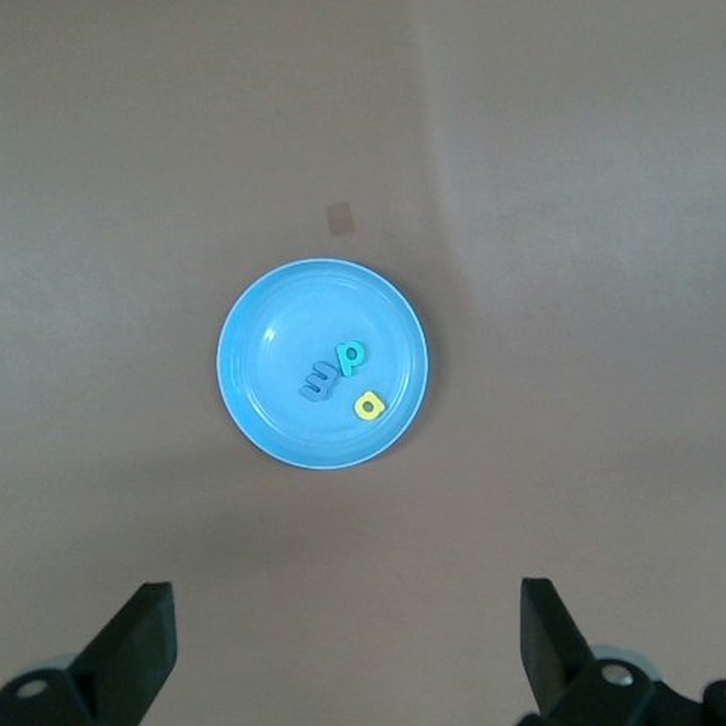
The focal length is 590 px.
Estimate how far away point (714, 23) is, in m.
0.537
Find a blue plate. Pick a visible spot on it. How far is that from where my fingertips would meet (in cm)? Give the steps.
Where the fingertips would meet: at (350, 591), depth ≈ 16.4 cm
Blue plate: at (313, 306), depth ≈ 56.1 cm
Ahead = object depth − fingertip depth = 56.1 − 16.4 = 39.7 cm
Right of the fingertips ≈ -6.0 cm
Down from the fingertips ≈ -12.3 cm
Straight-line distance = √(ahead² + right² + down²) = √(39.7² + (-6.0)² + (-12.3)²) = 42.0 cm
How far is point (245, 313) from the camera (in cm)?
55.1
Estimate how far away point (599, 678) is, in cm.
10.4
